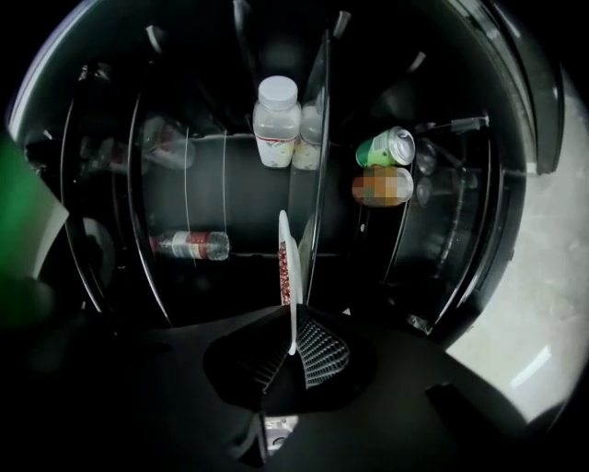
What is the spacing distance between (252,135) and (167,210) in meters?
0.27

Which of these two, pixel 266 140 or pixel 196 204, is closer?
pixel 266 140

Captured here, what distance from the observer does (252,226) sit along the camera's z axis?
0.978 ft

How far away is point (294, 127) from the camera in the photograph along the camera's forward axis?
0.14 m

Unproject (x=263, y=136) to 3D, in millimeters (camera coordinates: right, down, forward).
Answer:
(-41, -130, 155)

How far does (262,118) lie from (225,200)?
19.5 centimetres

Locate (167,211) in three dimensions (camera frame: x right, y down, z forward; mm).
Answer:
(-311, -63, 263)

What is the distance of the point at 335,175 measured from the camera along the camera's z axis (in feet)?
0.95

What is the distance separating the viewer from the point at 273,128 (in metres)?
0.14

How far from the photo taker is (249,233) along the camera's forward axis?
0.989ft

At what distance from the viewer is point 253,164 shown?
263 millimetres

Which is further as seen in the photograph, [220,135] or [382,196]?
[220,135]

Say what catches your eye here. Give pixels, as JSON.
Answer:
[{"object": "plate", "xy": [283, 231]}]

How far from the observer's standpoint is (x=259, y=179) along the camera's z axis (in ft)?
0.90

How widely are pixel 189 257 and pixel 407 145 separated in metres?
0.46

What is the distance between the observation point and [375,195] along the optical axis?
0.21 metres

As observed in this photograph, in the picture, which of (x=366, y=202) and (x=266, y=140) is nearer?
(x=266, y=140)

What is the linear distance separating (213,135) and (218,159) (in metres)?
0.05
